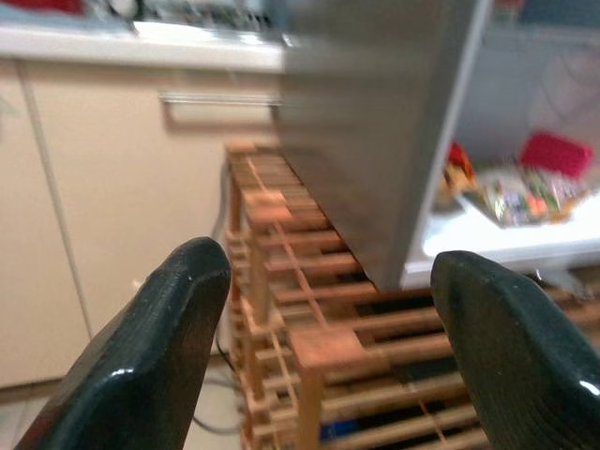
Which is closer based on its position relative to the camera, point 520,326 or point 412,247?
point 520,326

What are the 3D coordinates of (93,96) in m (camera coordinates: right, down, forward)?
(-0.323, -0.196, 0.571)

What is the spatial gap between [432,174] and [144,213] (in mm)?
560

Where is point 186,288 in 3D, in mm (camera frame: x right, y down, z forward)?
(-22, 12, 71)

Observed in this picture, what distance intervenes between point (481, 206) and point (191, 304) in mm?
411

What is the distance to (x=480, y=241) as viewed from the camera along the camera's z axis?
0.374 m

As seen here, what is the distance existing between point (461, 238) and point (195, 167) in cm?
47.0

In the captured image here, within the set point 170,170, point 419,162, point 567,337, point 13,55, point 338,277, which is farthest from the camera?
point 170,170

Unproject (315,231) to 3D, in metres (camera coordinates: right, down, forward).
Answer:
(0.013, 0.008, 0.453)

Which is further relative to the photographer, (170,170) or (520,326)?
(170,170)

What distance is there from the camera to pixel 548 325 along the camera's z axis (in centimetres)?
6.3

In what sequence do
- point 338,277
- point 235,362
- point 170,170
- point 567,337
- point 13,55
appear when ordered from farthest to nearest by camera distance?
point 235,362
point 170,170
point 13,55
point 338,277
point 567,337

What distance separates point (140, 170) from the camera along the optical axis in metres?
0.646

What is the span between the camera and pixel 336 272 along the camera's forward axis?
15.28 inches

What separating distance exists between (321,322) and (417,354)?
0.082 meters

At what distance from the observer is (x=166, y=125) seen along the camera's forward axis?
2.032ft

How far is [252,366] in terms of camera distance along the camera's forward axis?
59.4 centimetres

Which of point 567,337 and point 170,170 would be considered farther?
point 170,170

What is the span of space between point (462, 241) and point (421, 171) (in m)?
0.123

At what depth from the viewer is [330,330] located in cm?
31.6

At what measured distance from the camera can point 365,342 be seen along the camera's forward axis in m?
0.313

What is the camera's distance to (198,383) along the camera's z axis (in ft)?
0.258

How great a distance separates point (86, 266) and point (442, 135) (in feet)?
2.275
